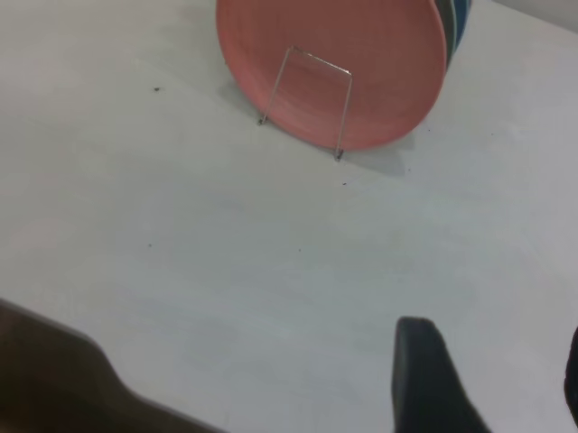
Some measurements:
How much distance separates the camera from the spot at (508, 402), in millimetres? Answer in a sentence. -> From the lens, the spot at (508, 402) is about 435 mm away.
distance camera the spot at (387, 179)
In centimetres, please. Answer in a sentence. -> The distance from the camera to the spot at (387, 179) is 52.8 cm.
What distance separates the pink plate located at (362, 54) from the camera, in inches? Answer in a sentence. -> Seen from the camera, the pink plate located at (362, 54) lies at a depth of 19.1 in.
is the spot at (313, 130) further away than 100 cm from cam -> No.
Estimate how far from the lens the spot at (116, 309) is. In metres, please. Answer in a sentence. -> Along the camera's viewing axis, the spot at (116, 309) is 0.428 m out.
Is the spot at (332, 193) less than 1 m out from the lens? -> Yes.
